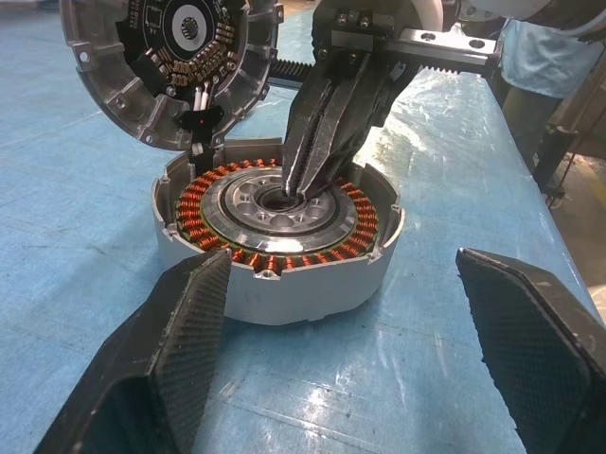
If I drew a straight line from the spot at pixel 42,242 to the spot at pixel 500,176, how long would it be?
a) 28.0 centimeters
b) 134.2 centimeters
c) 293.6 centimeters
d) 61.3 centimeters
a) 28.0 centimeters
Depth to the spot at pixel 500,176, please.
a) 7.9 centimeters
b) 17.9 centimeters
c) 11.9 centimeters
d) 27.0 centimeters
d) 27.0 centimeters
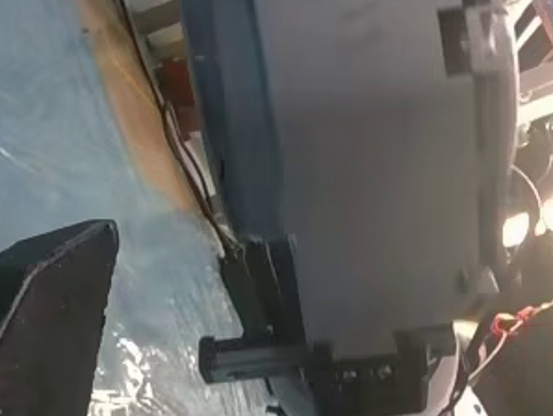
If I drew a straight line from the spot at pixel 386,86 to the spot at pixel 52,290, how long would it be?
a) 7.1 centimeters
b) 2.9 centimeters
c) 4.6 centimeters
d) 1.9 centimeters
c) 4.6 centimeters
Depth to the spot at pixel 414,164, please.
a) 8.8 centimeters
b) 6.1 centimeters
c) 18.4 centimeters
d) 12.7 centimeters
a) 8.8 centimeters
